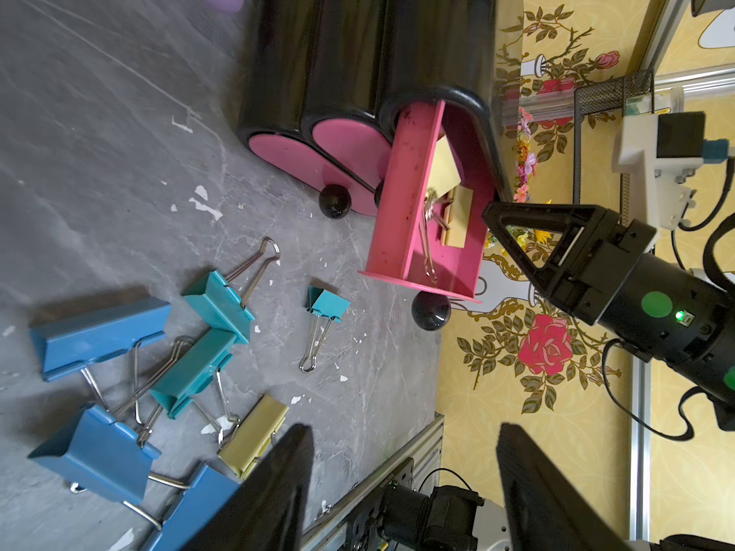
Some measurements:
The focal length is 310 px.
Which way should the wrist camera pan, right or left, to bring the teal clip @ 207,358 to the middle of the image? left
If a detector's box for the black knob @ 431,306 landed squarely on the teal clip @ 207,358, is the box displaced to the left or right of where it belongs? left
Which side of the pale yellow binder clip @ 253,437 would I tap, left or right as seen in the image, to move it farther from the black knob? right
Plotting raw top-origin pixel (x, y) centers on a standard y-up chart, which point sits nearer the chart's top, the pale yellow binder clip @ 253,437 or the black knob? the pale yellow binder clip
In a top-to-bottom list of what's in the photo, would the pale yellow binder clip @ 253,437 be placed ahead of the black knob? no
